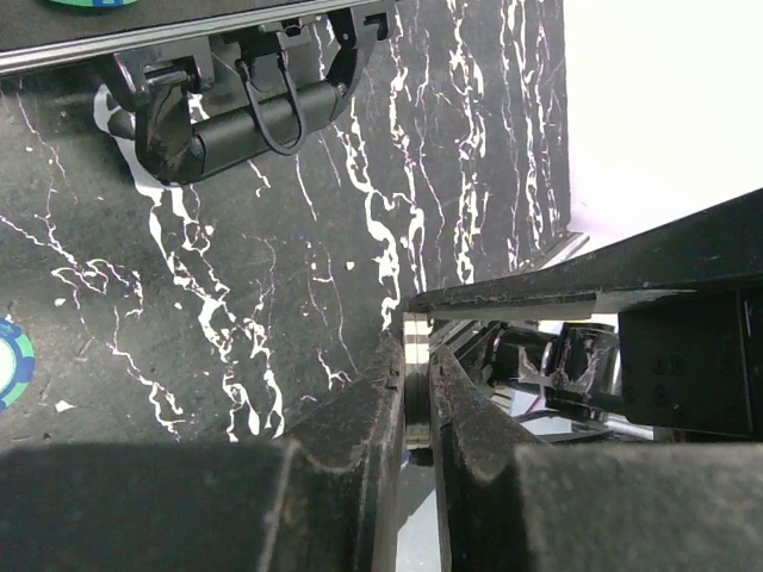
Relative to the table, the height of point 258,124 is 1 in.
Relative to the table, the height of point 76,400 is 0 in.
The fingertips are 6 in off the table.
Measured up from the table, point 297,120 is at 1 in.
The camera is 9 in above the table.
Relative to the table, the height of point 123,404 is 0 in.
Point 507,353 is 1 in above the table.
